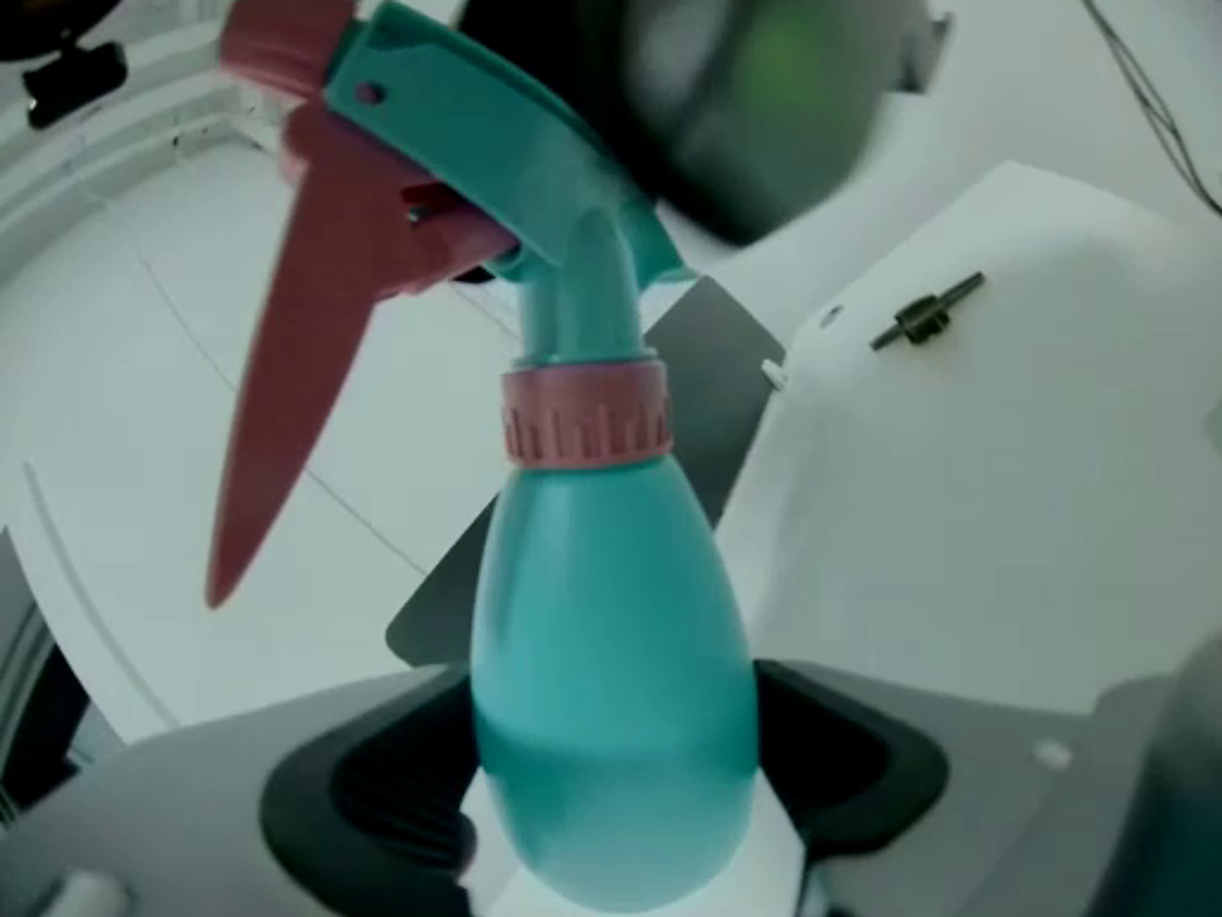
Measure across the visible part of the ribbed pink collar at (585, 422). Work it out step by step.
Physical size ≈ 2.3 cm
Edge pixels: (581, 363), (589, 467)
Size in the image = sqrt((589 - 581)^2 + (467 - 363)^2) = 104 px
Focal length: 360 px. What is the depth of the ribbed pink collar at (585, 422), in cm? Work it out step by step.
Distance from the camera = focal length * physical size / size in the image = 360 * 2.3 / 104 = 8.0 cm
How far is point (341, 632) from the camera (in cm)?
44.5
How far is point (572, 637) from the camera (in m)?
0.078
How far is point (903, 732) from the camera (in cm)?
5.1
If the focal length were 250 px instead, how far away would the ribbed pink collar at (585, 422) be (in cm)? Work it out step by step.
Distance from the camera = focal length * physical size / size in the image = 250 * 2.3 / 104 = 5.5 cm
